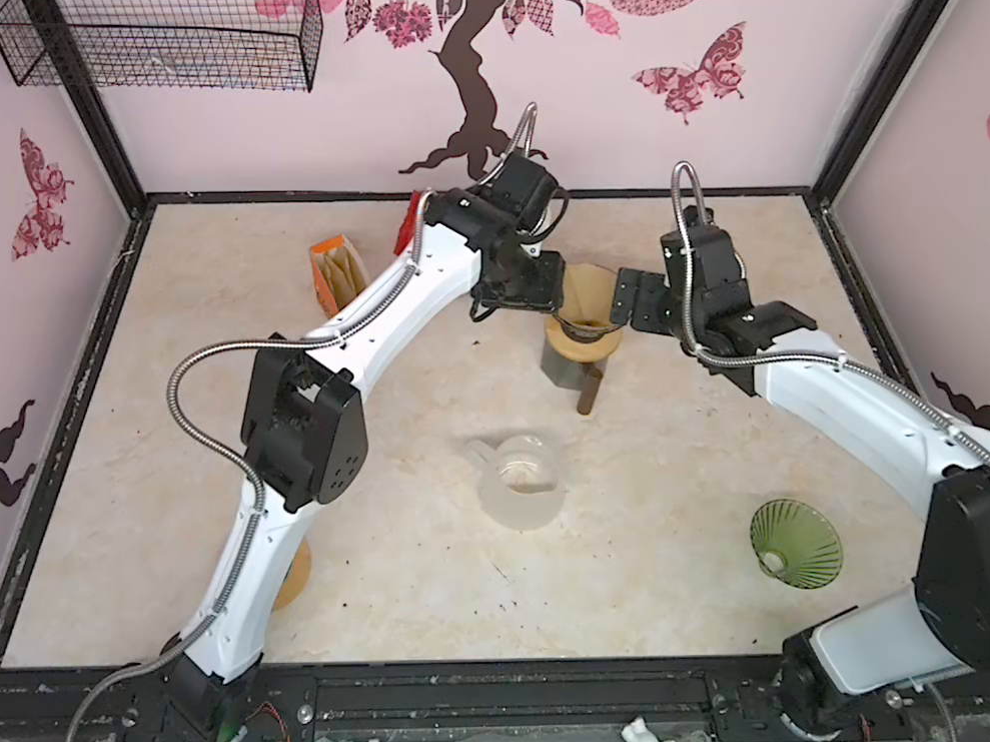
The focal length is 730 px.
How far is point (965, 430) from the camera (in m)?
0.490
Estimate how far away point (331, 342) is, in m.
0.578
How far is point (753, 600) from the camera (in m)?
0.830
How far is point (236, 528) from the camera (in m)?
0.617
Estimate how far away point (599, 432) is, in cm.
96.1
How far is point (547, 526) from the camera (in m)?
0.878
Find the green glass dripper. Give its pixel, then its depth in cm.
(794, 543), 84.4 cm
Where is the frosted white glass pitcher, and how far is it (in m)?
(522, 484), 0.916 m
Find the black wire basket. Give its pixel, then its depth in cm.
(138, 11), 96.5 cm
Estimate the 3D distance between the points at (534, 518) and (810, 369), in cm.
42.6
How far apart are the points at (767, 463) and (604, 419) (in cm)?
21.1
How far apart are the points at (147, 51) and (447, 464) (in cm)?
66.5
